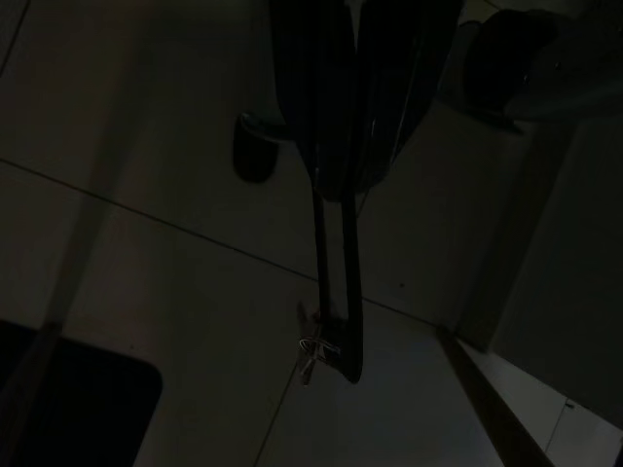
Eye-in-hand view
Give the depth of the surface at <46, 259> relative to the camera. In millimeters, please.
615mm
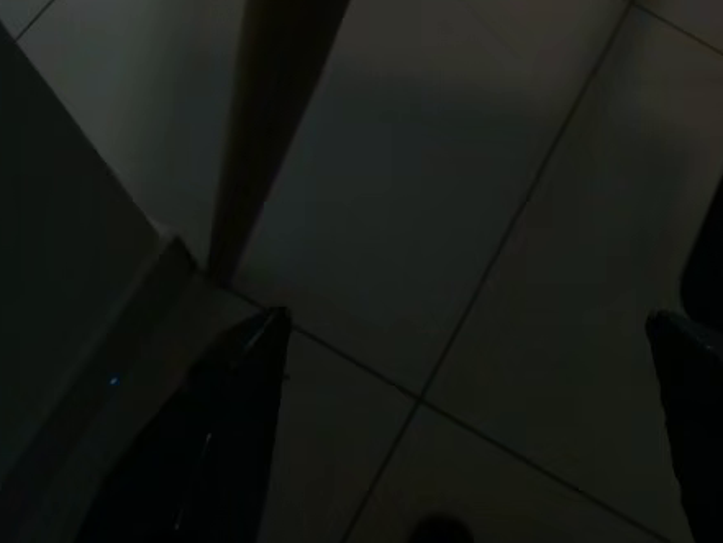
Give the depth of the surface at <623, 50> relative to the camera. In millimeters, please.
832mm
